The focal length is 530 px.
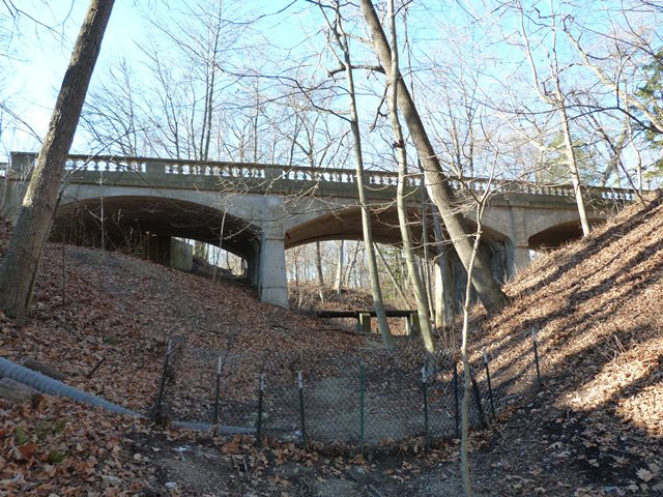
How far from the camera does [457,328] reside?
42.9 ft

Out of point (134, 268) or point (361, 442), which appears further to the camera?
point (134, 268)

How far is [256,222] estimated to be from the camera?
1777 cm

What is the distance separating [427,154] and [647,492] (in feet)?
25.3

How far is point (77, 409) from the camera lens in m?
5.67

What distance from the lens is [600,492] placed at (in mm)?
5078

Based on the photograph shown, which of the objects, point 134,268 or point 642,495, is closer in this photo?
point 642,495

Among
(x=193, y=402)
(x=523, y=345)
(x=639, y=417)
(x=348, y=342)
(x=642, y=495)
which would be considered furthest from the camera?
(x=348, y=342)

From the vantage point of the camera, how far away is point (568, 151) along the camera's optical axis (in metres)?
15.8

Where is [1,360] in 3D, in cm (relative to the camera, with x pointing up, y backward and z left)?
(-125, -592, 367)

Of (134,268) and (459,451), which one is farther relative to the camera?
(134,268)

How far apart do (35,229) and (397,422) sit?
245 inches

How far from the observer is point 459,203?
40.3 ft

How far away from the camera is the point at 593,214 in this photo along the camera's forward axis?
20.6 meters

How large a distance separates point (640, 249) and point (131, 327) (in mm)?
10806

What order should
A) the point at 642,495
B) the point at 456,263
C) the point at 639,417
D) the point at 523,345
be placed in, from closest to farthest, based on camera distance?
the point at 642,495 < the point at 639,417 < the point at 523,345 < the point at 456,263

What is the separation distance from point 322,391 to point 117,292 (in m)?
6.01

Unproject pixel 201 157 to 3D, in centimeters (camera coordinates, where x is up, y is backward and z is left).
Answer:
(464, -2723, 666)

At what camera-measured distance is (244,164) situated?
722 inches

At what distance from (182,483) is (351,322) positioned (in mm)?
27356

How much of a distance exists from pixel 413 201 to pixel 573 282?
24.1 feet

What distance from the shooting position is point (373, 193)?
61.9 feet

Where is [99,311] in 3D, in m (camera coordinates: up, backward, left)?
(-1.25, -10.59, 4.61)
